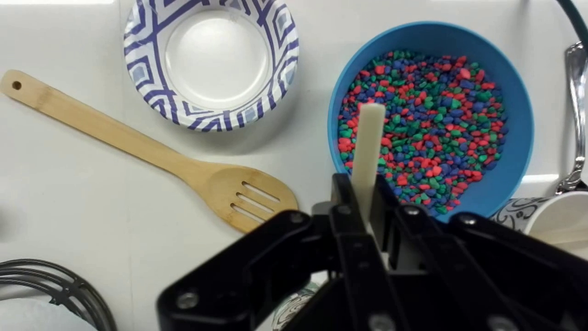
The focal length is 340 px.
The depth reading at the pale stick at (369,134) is 14.8 cm.
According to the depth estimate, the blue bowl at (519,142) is 29.2 cm from the camera.
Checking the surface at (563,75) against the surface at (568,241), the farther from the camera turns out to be the surface at (563,75).
